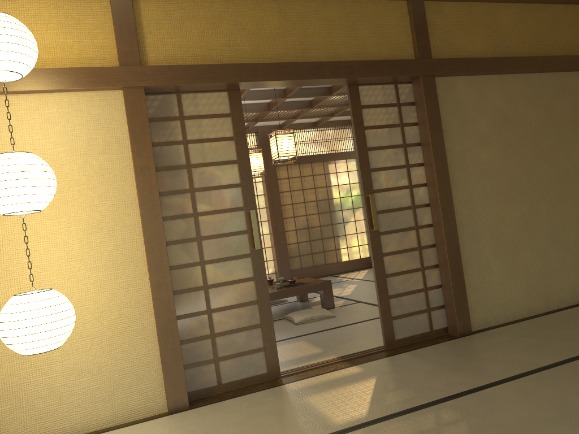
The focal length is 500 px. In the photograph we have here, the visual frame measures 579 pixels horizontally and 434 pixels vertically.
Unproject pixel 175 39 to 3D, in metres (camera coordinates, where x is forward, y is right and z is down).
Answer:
(3.59, -0.82, -1.27)

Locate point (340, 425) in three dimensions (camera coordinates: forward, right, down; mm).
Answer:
(2787, 284, 1158)

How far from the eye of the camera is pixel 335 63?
13.0 ft

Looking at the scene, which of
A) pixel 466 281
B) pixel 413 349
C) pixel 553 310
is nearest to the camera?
pixel 413 349

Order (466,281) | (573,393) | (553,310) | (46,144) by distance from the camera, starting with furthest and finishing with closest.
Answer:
(553,310)
(466,281)
(46,144)
(573,393)

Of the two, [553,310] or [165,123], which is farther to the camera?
[553,310]

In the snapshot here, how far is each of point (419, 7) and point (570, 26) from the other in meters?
1.79

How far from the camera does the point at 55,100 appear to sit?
3.29 meters

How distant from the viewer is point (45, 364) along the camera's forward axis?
3187 millimetres

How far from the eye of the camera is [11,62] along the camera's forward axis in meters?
2.51

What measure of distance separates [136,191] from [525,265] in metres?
3.46

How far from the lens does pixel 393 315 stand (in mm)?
4226

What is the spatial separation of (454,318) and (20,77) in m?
3.63

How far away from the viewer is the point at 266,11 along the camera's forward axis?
3.84 meters

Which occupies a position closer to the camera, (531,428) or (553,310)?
(531,428)

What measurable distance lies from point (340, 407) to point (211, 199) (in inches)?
67.4

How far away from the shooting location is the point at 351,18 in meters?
4.10

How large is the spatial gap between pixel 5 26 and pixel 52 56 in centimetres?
86

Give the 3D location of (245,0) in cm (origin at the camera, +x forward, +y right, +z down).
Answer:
(379, -33, -163)

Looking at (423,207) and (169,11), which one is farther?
(423,207)

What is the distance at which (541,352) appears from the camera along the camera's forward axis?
11.5 feet

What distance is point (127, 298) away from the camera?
338 cm

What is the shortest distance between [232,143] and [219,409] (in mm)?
1908
